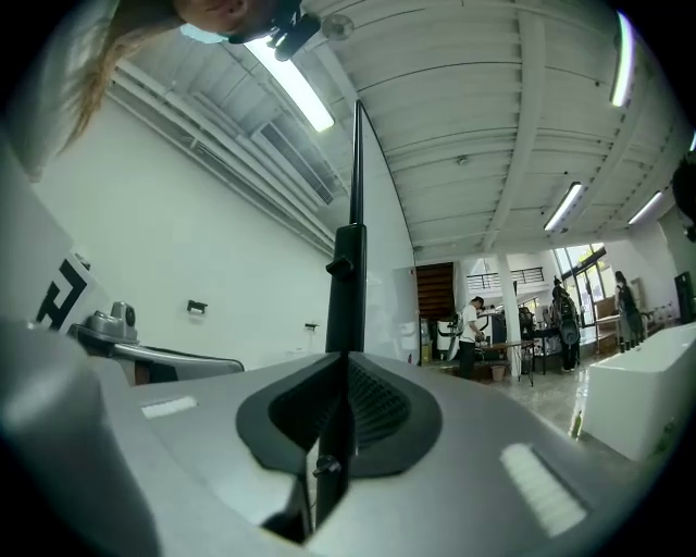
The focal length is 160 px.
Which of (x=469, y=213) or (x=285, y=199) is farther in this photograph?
(x=469, y=213)

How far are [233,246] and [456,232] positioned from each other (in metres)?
3.548

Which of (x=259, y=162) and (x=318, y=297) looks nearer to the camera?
(x=259, y=162)

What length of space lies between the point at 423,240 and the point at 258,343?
2983 millimetres

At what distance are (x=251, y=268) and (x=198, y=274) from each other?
615 mm

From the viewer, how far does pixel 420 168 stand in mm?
1608

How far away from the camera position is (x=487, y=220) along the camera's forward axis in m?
2.246

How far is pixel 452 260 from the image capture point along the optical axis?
128.07 inches

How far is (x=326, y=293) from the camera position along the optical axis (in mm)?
3010

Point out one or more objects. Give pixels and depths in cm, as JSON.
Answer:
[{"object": "post", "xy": [348, 283], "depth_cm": 14.9}]

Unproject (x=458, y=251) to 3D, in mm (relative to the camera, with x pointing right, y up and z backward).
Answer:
(2531, 459, -3216)

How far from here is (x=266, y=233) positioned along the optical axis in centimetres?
204.8

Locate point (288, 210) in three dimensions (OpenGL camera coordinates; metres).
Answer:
(-0.745, 0.822, -2.036)

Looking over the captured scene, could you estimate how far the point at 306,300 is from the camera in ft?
8.256

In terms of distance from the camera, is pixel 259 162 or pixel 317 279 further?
pixel 317 279

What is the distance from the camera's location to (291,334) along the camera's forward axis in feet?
7.023

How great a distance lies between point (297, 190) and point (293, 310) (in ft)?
5.223

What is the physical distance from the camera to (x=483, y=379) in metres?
2.208
